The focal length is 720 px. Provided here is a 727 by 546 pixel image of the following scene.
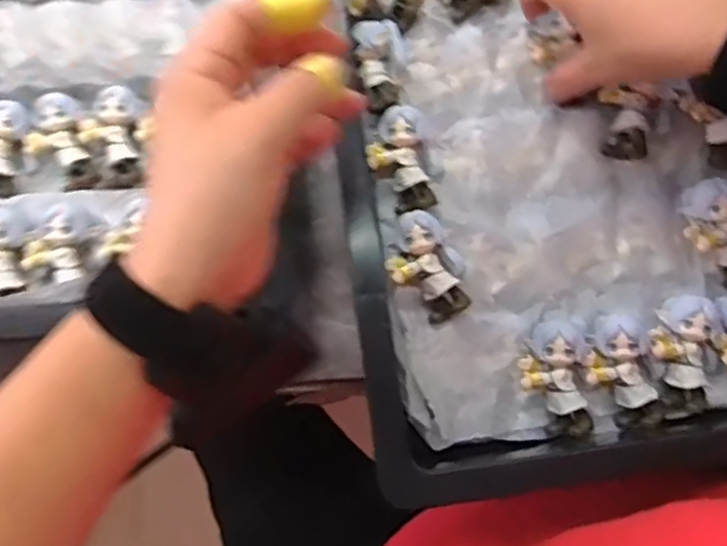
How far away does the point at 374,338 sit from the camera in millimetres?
356

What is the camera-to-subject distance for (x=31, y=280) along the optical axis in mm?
409

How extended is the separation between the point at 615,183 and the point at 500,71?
10.0cm

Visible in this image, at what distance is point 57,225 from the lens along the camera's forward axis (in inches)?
15.79

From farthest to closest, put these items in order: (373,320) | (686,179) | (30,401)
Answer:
(686,179)
(373,320)
(30,401)

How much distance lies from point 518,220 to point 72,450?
279 millimetres

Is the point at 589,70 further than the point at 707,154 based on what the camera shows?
No

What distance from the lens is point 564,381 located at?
0.388 m

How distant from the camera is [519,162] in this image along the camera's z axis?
1.425 ft

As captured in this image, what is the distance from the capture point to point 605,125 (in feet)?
1.434

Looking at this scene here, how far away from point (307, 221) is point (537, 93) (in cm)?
16.5

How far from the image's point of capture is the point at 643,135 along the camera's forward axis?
0.419 m

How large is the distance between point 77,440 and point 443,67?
1.045ft

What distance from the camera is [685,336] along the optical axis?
38.9 cm

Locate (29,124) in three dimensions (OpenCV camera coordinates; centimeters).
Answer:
(-20.8, -9.2, 44.6)

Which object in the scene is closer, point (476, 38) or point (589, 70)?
point (589, 70)

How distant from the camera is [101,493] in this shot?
0.271 meters

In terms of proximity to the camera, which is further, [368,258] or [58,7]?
[58,7]

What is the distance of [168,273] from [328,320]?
219 mm

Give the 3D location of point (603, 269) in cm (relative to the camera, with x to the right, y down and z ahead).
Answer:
(14.1, -0.2, 42.2)

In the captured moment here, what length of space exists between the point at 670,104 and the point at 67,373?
361 mm

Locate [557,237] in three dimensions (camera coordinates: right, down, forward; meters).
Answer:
(0.112, -0.020, 0.415)

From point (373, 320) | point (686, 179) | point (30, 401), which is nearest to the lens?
point (30, 401)
